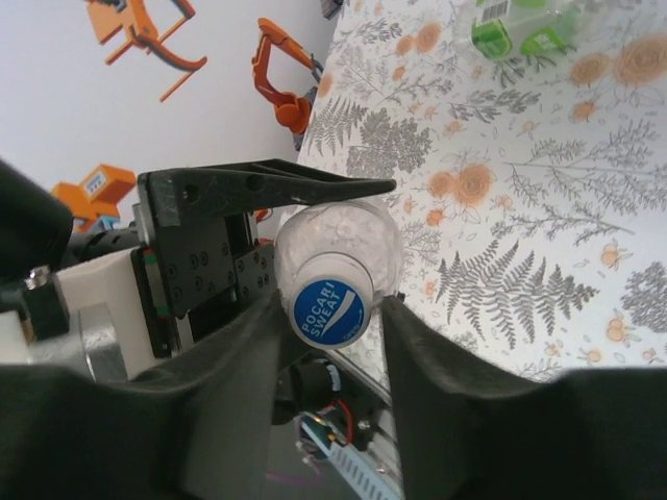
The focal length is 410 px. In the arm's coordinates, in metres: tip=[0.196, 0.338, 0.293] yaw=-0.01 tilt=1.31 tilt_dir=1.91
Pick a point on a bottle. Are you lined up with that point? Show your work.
Bottle: at (365, 270)
Going straight down, the gripper lands at: (330, 301)
Error right in the picture ~ 0.007 m
Error up in the picture ~ 0.012 m
Picture right, in the arm's axes = (cos(yaw), sin(yaw)) = (cos(-0.01), sin(-0.01)) = (1.000, -0.010)
Picture up, in the arm's axes = (-sin(yaw), cos(yaw)) = (0.010, 1.000)
Move = error right * picture right + error up * picture up = 0.007 * (1.000, -0.010) + 0.012 * (0.010, 1.000) = (0.007, 0.012) m
Goal = tip + move = (0.196, 0.338) + (0.007, 0.012) = (0.203, 0.350) m
Length of the move = sqrt(0.007**2 + 0.012**2) = 0.014 m
Lined up (within 0.02 m)? 0.014 < 0.02, so yes
